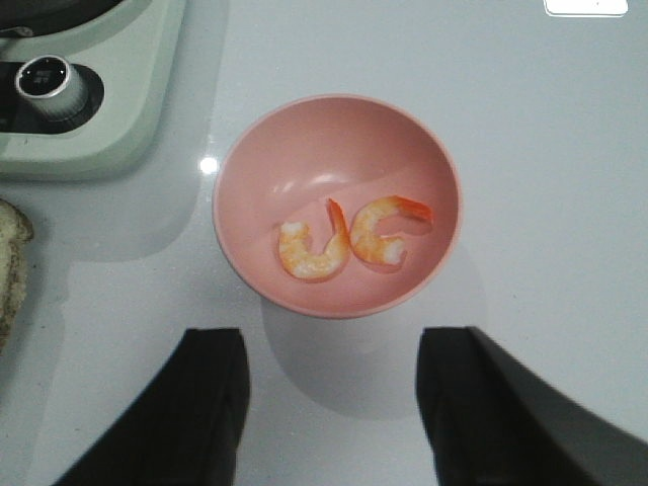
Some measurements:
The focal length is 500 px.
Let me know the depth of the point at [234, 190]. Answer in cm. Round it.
29cm
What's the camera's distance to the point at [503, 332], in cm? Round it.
30cm
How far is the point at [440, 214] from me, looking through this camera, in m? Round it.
0.29m
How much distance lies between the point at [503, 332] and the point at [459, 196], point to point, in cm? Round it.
9cm
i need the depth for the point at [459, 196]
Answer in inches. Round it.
11in
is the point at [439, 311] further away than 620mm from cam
no
